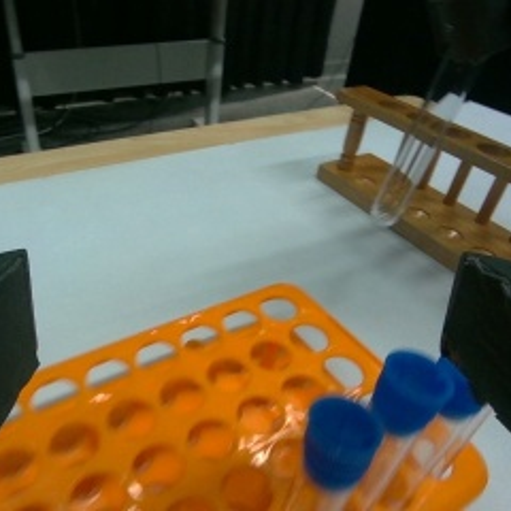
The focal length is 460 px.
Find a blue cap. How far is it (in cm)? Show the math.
Position in the image: (343, 433)
Endpoints: (315, 481), (356, 404)
Apparent size = sqrt((356 - 315)^2 + (481 - 404)^2) = 87 px
Physical size: about 2.0 cm
Distance = focal length * physical size / apparent size = 460 * 2.0 / 87 = 10.6 cm
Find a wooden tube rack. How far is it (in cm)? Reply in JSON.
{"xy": [448, 228], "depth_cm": 36.3}
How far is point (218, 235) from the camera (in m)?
0.364
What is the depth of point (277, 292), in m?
0.239
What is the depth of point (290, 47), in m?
2.572
